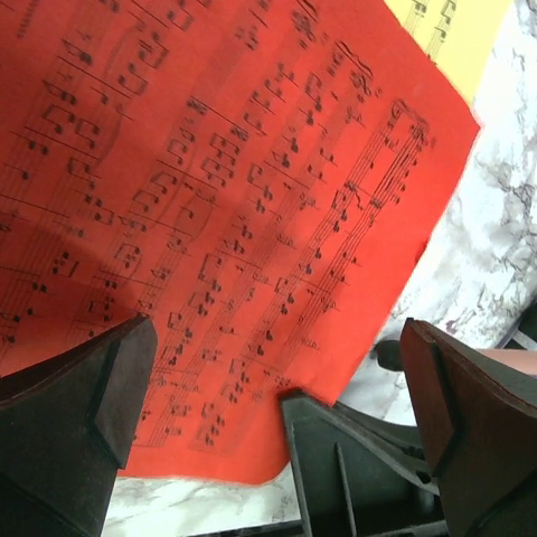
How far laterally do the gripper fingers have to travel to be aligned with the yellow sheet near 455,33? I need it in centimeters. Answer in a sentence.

Lining my fingers up with the yellow sheet near 455,33 takes a sideways move of 7 cm right.

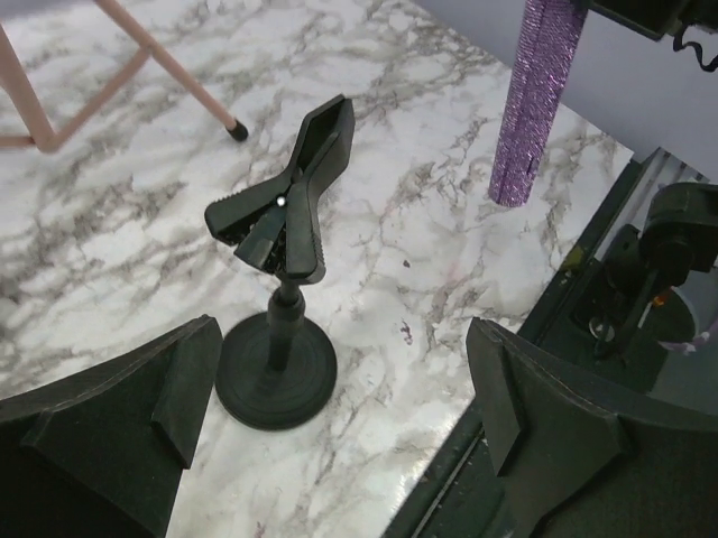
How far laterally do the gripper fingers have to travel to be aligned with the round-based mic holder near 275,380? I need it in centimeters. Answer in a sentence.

Lining my fingers up with the round-based mic holder near 275,380 takes a sideways move of 7 cm left.

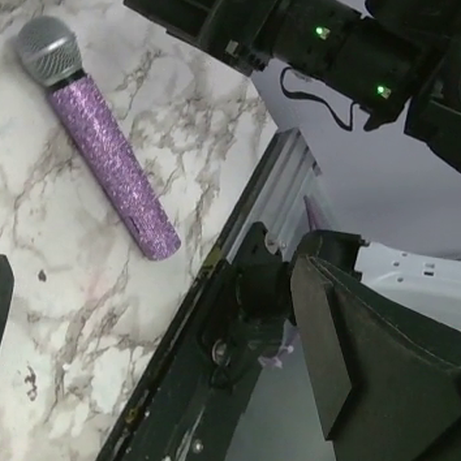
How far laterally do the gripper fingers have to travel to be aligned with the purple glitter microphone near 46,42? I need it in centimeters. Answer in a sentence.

Lining my fingers up with the purple glitter microphone near 46,42 takes a sideways move of 10 cm left.

